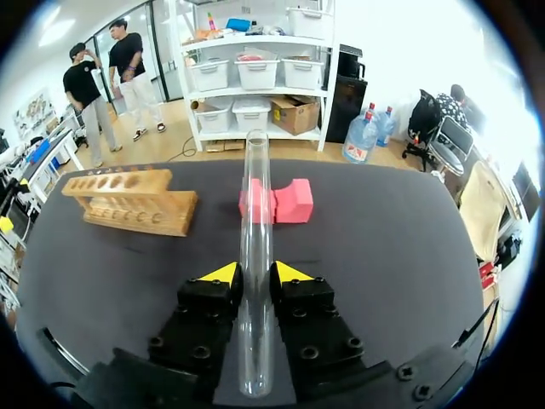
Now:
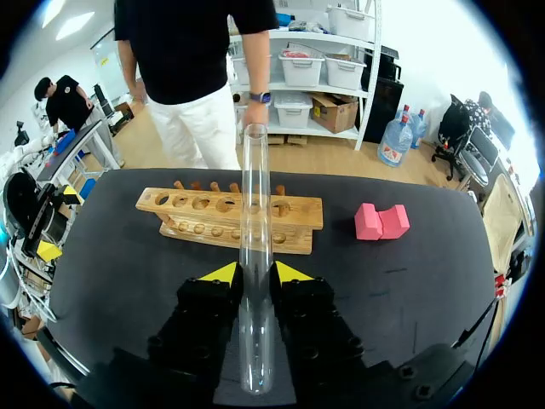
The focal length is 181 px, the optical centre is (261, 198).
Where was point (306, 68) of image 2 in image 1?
[260, 71]
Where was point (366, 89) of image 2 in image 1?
[326, 88]
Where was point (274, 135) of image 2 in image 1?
[235, 141]
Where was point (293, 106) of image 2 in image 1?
[251, 110]
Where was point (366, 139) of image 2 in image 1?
[329, 139]
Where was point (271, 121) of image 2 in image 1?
[230, 126]
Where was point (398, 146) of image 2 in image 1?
[362, 143]
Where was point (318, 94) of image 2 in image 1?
[278, 96]
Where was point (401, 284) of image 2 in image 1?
hidden
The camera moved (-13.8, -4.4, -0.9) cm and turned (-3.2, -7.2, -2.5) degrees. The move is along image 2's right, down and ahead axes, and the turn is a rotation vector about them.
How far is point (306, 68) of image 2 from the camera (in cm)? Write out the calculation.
In image 1: (260, 71)
Lens distortion: too large to triangulate
Estimated depth ≈ 94.5 cm
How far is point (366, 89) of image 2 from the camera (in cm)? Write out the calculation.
In image 1: (326, 88)
Lens distortion: too large to triangulate
Estimated depth ≈ 105.9 cm
